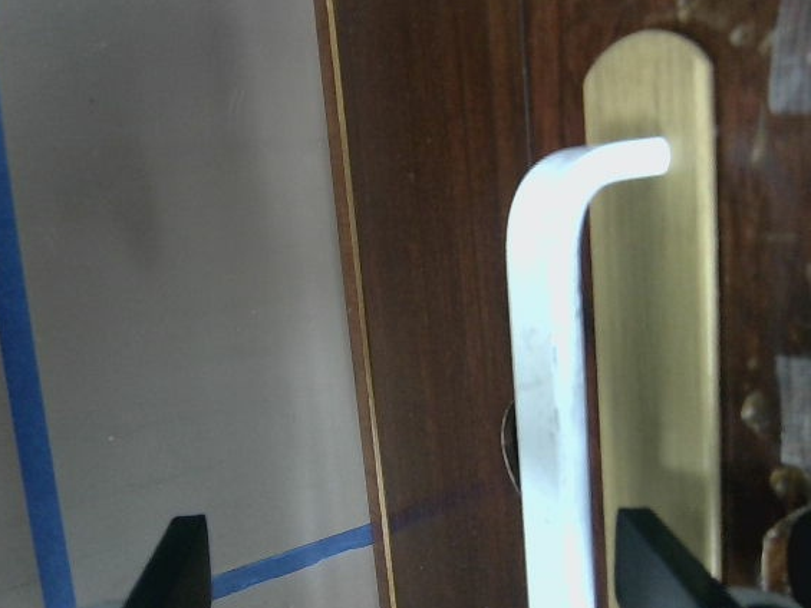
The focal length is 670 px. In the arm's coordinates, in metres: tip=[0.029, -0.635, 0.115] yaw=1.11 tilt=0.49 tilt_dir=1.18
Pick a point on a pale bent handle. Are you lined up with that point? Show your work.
Pale bent handle: at (547, 372)
Where the gripper would land: (248, 415)
Gap right in the image ≈ 0.009 m
Gap up in the image ≈ 0.043 m
Image right, in the arm's axes = (cos(yaw), sin(yaw)) = (cos(1.11), sin(1.11)) = (0.445, 0.896)
Image up, in the arm's axes = (-sin(yaw), cos(yaw)) = (-0.896, 0.445)
Move = gap right · image right + gap up · image up = 0.009 · (0.445, 0.896) + 0.043 · (-0.896, 0.445) = (-0.035, 0.027) m
Target = tip + move = (0.029, -0.635) + (-0.035, 0.027) = (-0.006, -0.608) m
Distance to move = √((-0.035)² + 0.027²) = 0.044 m
Lined up (within 0.02 m)? 0.044 ≥ 0.02, so no
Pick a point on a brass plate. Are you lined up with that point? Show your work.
Brass plate: at (649, 301)
Where the gripper would land: (248, 415)
Gap right in the image ≈ 0.036 m
Gap up in the image ≈ 0.055 m
Image right, in the arm's axes = (cos(yaw), sin(yaw)) = (cos(1.11), sin(1.11)) = (0.445, 0.896)
Image up, in the arm's axes = (-sin(yaw), cos(yaw)) = (-0.896, 0.445)
Move = gap right · image right + gap up · image up = 0.036 · (0.445, 0.896) + 0.055 · (-0.896, 0.445) = (-0.033, 0.057) m
Target = tip + move = (0.029, -0.635) + (-0.033, 0.057) = (-0.004, -0.578) m
Distance to move = √((-0.033)² + 0.057²) = 0.066 m
Lined up (within 0.02 m)? 0.066 ≥ 0.02, so no
